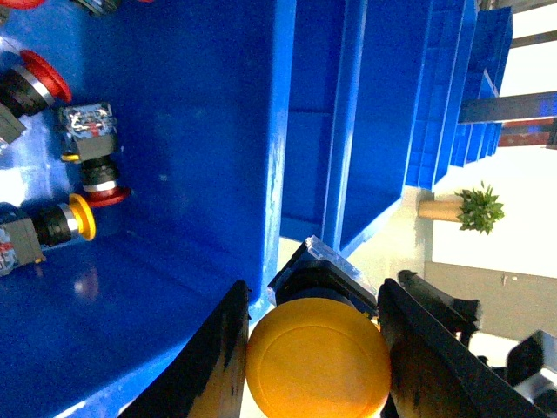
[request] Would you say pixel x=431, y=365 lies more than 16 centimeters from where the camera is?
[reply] No.
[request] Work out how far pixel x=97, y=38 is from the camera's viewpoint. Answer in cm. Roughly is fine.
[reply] 27 centimeters.
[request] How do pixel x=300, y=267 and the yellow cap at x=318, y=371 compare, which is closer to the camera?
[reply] The yellow cap at x=318, y=371.
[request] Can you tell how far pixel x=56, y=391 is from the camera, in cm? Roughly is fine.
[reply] 15 centimeters.
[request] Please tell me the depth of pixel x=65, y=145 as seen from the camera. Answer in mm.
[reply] 263 millimeters.
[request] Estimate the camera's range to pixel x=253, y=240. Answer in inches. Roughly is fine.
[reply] 9 inches.
